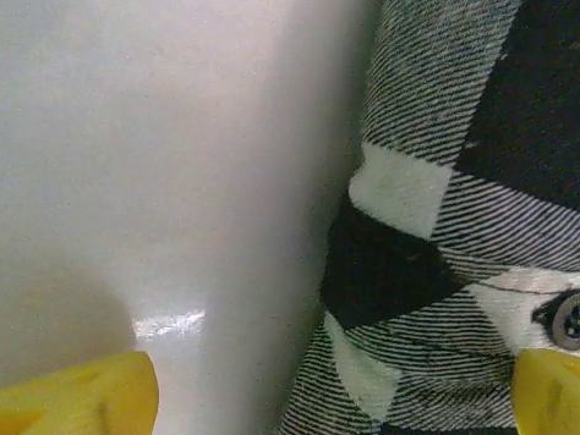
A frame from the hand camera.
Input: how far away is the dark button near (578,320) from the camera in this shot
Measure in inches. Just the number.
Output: 3.6
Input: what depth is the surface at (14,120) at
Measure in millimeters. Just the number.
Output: 74
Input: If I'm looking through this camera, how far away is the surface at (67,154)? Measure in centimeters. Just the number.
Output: 8.0
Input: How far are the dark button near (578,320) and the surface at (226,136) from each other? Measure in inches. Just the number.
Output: 3.1
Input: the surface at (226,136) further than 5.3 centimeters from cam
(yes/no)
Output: Yes
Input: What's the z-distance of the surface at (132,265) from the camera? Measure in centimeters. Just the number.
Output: 9.3
